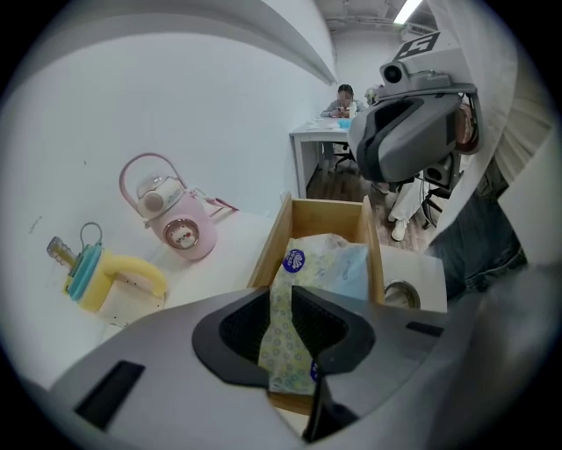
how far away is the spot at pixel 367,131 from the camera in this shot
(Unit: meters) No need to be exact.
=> Around 0.07 meters.
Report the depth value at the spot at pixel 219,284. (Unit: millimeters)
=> Around 200 millimeters.
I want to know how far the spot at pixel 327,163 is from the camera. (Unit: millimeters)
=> Around 1647 millimeters.
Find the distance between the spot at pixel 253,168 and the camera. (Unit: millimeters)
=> Around 594 millimeters.
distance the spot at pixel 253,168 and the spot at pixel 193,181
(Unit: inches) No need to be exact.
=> Around 12 inches.
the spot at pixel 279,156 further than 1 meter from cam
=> No.
